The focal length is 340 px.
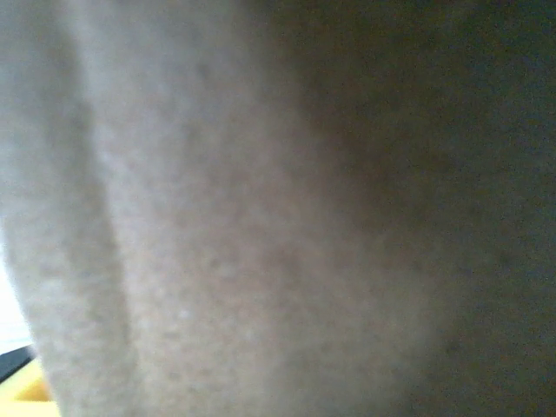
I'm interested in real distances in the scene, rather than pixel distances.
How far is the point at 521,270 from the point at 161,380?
2.67 inches

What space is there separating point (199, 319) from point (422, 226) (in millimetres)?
42

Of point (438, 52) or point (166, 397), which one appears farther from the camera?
point (166, 397)

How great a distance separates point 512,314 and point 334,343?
3.1cm

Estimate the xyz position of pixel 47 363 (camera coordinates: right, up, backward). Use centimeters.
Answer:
(-4.1, -2.8, -6.0)

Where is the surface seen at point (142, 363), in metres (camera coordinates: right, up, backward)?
(-0.026, -0.030, -0.065)

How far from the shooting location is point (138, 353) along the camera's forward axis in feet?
0.21

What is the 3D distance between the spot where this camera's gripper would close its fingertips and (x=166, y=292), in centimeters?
4.2

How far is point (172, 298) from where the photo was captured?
0.06 meters

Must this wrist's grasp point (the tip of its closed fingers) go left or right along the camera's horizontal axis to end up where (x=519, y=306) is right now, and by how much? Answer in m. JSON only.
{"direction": "right", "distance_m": 0.040}

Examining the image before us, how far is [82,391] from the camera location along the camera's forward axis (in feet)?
0.20

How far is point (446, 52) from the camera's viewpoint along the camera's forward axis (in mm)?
46

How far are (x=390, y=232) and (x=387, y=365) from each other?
0.081 ft

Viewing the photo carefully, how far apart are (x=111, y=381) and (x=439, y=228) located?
2.58 inches

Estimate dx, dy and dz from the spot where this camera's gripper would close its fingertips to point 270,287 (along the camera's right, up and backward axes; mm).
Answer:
(-2, 15, 35)

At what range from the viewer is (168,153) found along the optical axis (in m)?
0.05

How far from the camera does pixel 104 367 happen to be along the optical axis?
2.51 inches

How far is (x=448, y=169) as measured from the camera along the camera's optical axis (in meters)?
0.05

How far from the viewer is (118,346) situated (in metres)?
0.06

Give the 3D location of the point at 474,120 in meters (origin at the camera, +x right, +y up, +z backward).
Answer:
(0.028, 0.012, -0.048)

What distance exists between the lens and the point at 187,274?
0.06 m

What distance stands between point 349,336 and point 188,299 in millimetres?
30
